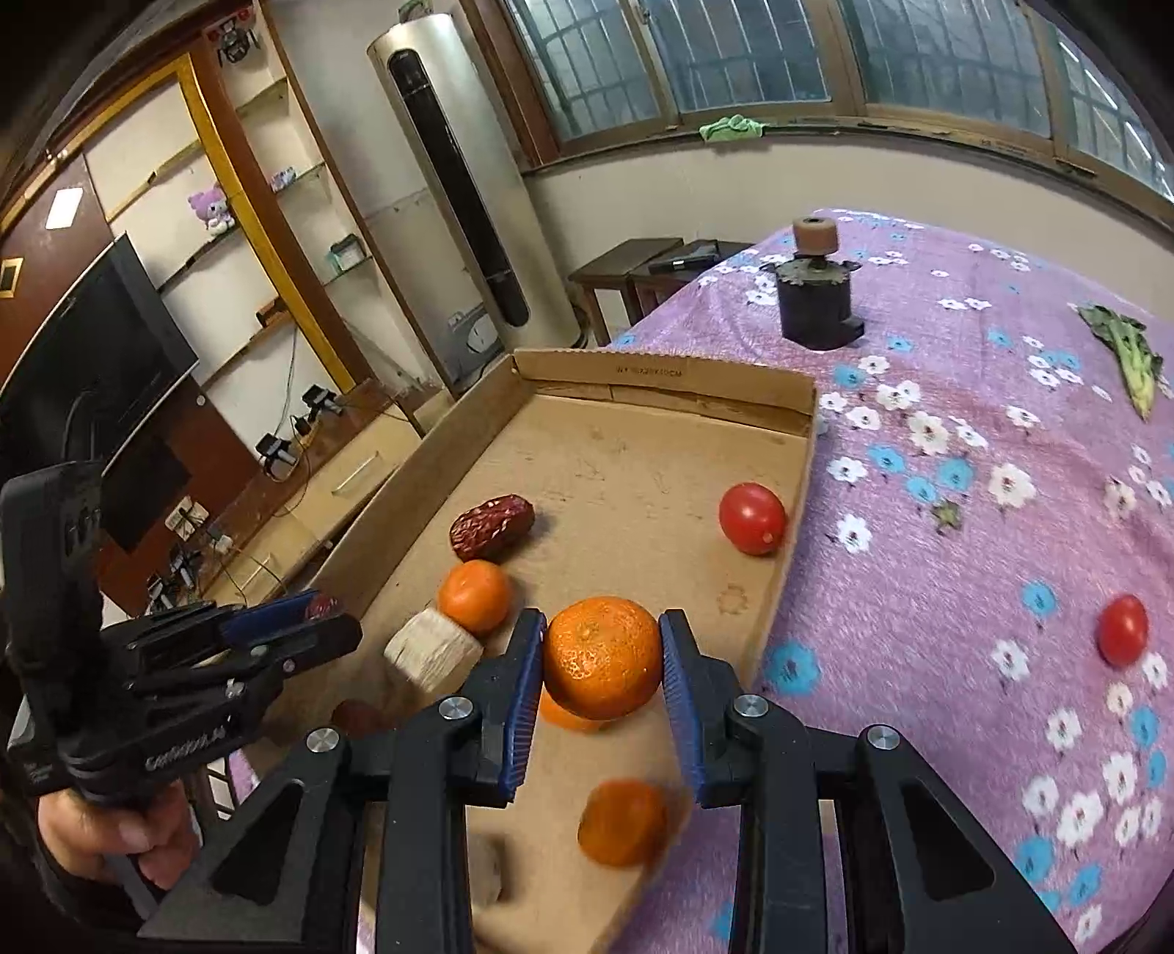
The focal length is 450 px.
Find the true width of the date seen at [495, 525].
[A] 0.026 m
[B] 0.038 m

A

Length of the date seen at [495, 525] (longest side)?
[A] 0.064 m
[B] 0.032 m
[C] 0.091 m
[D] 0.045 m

D

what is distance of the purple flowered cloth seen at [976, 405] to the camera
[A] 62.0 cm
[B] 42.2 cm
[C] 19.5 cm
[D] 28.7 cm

C

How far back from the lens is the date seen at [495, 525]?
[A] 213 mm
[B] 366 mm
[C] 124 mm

A

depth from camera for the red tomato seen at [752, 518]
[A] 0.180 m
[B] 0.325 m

A

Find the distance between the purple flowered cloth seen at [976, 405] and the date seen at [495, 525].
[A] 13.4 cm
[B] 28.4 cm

B

